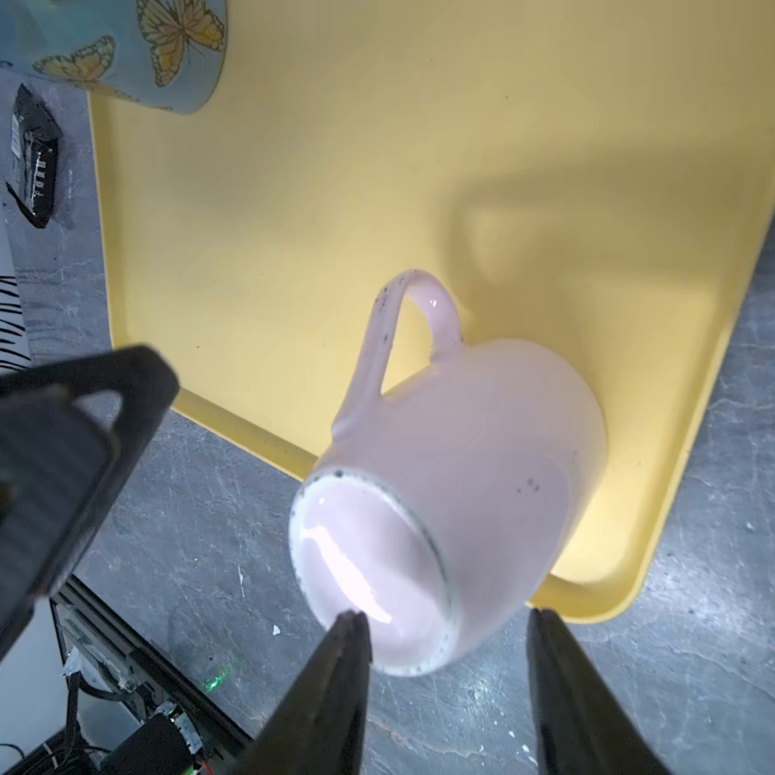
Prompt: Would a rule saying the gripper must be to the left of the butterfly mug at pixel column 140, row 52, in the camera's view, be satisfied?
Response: no

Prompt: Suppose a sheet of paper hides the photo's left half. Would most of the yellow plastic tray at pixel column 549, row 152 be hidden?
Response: no

